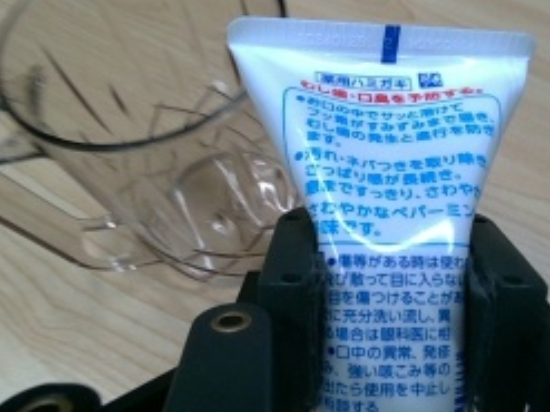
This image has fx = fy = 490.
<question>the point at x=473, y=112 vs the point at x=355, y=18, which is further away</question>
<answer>the point at x=355, y=18</answer>
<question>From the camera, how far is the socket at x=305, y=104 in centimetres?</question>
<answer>no socket in view</answer>
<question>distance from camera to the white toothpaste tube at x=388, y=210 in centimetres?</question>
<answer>8.4 cm</answer>
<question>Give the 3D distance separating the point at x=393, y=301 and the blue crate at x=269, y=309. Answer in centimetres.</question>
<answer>no blue crate visible</answer>
